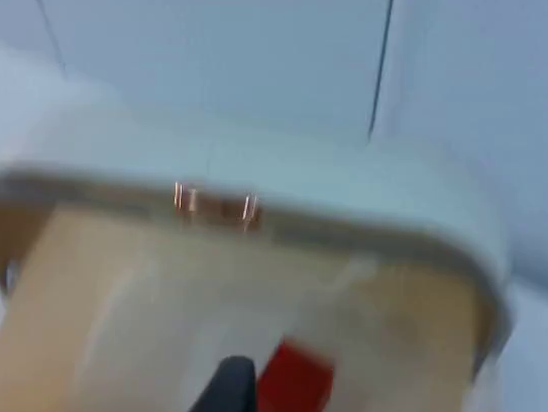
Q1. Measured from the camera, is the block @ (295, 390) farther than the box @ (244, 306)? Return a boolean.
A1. False

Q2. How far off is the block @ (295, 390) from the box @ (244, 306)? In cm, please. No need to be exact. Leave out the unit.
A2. 11

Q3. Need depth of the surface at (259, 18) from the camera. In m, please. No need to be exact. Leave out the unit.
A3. 0.56

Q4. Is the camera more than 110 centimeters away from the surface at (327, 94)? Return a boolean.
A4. False

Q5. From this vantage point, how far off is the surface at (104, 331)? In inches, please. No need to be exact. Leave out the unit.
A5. 22

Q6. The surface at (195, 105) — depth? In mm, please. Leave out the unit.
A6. 691

